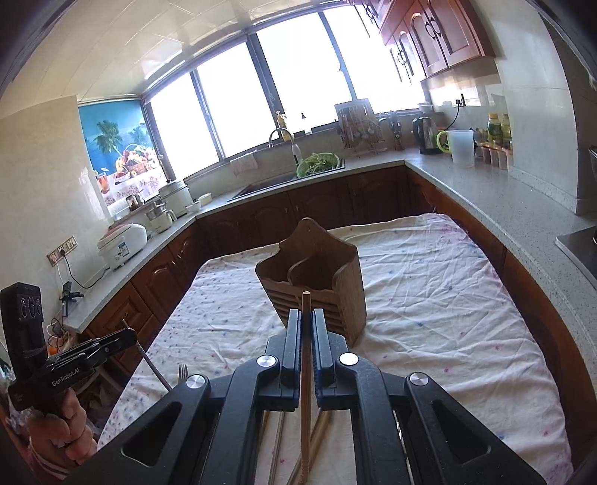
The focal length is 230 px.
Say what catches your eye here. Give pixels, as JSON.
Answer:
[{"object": "single wooden chopstick", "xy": [305, 392]}]

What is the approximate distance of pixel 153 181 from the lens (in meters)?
1.868

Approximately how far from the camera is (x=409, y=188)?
1183 millimetres

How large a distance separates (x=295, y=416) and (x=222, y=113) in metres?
2.313

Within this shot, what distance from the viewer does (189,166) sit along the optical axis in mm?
2072

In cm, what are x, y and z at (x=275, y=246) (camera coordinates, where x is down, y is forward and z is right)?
(-2.9, 68.1, -8.2)

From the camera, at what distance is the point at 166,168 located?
2.051 m

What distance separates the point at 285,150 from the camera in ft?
5.566

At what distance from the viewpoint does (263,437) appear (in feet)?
0.773

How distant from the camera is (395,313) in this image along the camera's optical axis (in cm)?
35.8

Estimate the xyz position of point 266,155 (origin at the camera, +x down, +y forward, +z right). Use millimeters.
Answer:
(-827, 1743, -300)

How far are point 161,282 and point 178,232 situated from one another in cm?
37.2

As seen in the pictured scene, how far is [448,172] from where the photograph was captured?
2.415 feet

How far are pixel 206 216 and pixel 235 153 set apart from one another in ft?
2.795

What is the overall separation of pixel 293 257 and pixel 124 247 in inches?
49.99

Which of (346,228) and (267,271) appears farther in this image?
(346,228)

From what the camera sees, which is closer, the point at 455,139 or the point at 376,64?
the point at 455,139

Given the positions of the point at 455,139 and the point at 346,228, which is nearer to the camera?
the point at 346,228
